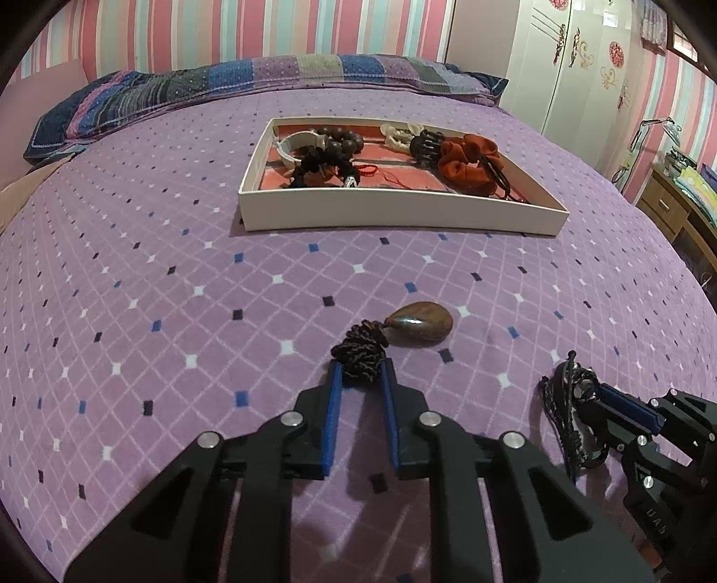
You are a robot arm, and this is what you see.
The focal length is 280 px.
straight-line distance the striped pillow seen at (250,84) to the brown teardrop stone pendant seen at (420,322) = 101 cm
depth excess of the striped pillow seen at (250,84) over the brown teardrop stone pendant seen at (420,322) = 55 cm
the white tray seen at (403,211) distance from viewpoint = 21 cm
